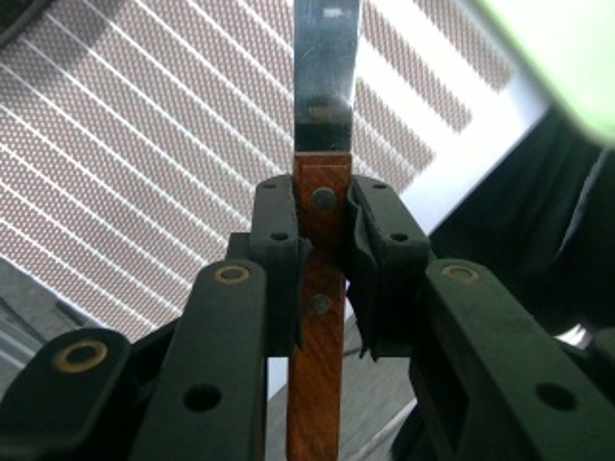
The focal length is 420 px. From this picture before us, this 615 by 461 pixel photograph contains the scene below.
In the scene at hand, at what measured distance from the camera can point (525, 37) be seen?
174 mm

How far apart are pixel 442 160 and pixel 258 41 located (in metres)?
0.09

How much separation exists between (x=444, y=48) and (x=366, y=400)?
2.893 ft

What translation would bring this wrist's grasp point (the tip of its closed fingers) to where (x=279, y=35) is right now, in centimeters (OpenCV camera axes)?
(-1.1, -7.1, 5.4)

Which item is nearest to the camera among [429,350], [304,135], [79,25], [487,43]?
[429,350]

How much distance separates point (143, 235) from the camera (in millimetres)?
174

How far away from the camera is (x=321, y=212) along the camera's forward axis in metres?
0.10

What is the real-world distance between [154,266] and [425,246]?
0.13 metres

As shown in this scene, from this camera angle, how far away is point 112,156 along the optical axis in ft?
0.54

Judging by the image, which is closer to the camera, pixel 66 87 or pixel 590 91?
pixel 66 87

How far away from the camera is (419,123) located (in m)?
0.18

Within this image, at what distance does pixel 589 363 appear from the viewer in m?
0.07

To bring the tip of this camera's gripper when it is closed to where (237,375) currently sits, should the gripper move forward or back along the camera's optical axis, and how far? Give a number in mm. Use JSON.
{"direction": "back", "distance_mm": 54}

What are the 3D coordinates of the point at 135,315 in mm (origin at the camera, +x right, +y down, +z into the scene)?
(-77, 38, 183)

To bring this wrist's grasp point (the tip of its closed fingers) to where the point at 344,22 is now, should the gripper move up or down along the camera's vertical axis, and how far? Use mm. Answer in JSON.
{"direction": "up", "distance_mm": 43}

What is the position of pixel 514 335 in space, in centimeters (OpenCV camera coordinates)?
(3.1, 1.6, 6.3)

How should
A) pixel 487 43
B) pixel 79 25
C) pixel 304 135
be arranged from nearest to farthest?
pixel 304 135 < pixel 79 25 < pixel 487 43

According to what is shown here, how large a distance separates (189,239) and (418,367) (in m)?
0.12

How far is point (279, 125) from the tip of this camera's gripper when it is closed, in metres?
0.07

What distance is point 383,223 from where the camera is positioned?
0.09 m

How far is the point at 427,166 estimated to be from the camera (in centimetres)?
18.5

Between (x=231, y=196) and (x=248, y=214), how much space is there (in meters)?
0.01

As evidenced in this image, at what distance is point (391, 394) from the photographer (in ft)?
3.07

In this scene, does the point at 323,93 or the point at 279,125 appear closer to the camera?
the point at 323,93

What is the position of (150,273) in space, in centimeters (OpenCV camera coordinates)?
(-6.9, 1.9, 17.9)

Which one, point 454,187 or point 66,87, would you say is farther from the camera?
point 454,187

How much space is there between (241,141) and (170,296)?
7.6cm
